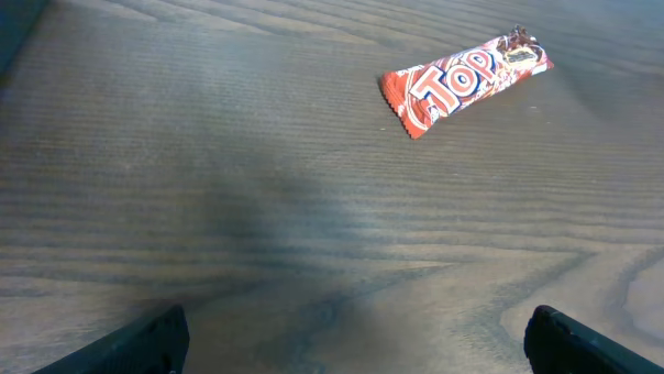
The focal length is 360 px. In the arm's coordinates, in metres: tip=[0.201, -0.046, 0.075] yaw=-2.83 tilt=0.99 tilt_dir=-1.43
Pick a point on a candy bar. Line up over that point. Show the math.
Candy bar: at (431, 89)
Where the gripper would land: (303, 356)
Error right in the image ≈ 0.074 m
Error up in the image ≈ 0.174 m
Image right, in the arm's axes = (cos(yaw), sin(yaw)) = (cos(-2.83), sin(-2.83)) = (-0.952, -0.307)
Image up, in the arm's axes = (-sin(yaw), cos(yaw)) = (0.307, -0.952)
Move = error right · image right + error up · image up = 0.074 · (-0.952, -0.307) + 0.174 · (0.307, -0.952) = (-0.017, -0.188) m
Target = tip + move = (0.201, -0.046) + (-0.017, -0.188) = (0.184, -0.234) m
Distance to move = √((-0.017)² + (-0.188)²) = 0.189 m
Lined up before the move (within 0.02 m)? 0.189 ≥ 0.02, so no
